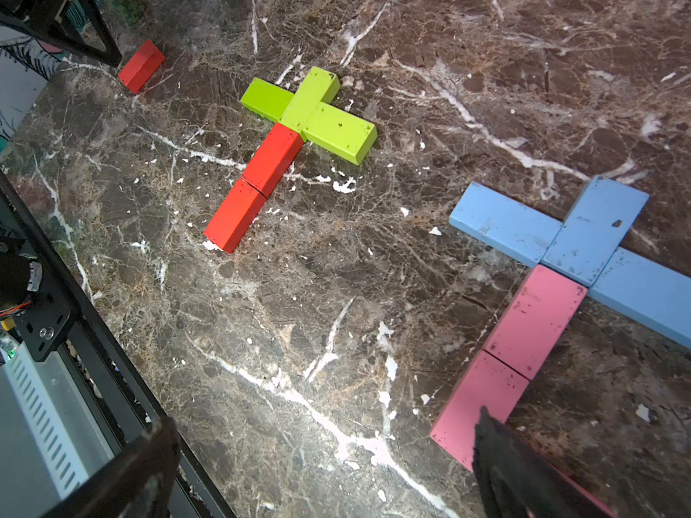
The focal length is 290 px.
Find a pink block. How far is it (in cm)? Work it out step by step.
Pixel: (535, 318)
Edge pixels: (506, 364), (563, 275)
Apparent span = sqrt((563 - 506)^2 + (364 - 275)^2) = 106 px
Physical span ≈ 6.0 cm
Depth = focal length * physical span / apparent span = 290 * 6.0 / 106 = 16.4 cm
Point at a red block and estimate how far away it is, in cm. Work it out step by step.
Pixel: (137, 72)
Edge pixels: (126, 85), (156, 48)
Apparent span = sqrt((156 - 126)^2 + (85 - 48)^2) = 48 px
Physical span ≈ 5.9 cm
Depth = focal length * physical span / apparent span = 290 * 5.9 / 48 = 35.6 cm
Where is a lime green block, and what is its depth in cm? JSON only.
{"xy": [338, 131], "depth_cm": 25.4}
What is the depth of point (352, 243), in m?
0.243
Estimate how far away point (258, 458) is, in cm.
22.9
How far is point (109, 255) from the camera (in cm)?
33.8
